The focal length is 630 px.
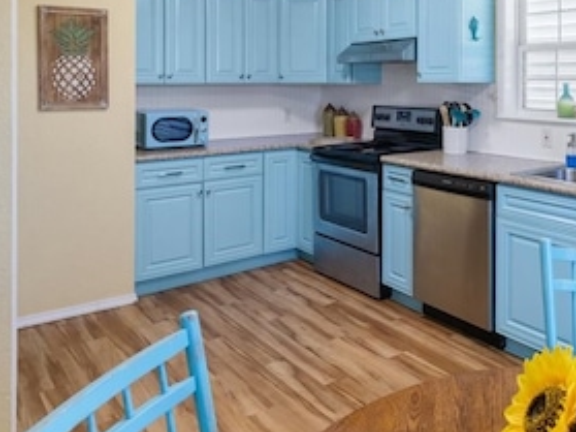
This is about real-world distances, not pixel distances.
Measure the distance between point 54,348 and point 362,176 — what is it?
76.1 inches

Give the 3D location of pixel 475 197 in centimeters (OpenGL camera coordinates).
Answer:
(97, 10, -314)

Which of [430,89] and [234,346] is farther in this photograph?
[430,89]

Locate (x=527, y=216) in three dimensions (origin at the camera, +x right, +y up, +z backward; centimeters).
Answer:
(115, 0, -288)

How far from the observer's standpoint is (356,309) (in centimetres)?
385

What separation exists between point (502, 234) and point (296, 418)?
1.30 m

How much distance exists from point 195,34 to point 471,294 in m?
2.60

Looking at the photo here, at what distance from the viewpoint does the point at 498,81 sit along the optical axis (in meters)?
3.68

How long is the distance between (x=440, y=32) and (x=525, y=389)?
333 cm

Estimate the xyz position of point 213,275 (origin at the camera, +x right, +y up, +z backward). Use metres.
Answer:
(-0.48, -0.40, -4.55)

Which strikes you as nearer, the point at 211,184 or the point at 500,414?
the point at 500,414

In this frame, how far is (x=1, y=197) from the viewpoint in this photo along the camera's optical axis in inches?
82.9

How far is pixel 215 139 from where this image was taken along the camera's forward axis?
196 inches

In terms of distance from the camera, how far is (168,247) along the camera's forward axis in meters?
4.27

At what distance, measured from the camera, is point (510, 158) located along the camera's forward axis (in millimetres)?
3627

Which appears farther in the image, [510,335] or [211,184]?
[211,184]

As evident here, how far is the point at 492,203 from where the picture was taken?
307 cm

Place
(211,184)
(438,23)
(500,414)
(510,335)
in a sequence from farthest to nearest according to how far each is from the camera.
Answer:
1. (211,184)
2. (438,23)
3. (510,335)
4. (500,414)

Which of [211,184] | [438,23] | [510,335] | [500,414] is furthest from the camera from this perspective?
[211,184]

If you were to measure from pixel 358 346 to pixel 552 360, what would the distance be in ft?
8.90

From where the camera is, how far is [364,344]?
3337 mm

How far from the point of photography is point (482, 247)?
315 cm

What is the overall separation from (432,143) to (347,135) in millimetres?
1008
